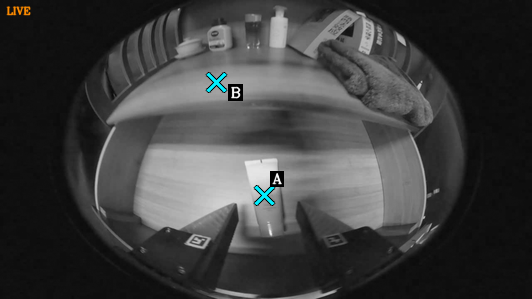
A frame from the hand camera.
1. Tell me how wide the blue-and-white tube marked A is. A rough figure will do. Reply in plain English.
Around 4 centimeters, I'd say.
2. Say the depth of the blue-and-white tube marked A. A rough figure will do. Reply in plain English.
Close to 16 centimeters.
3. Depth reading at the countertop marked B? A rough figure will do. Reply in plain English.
Maybe 13 centimeters.
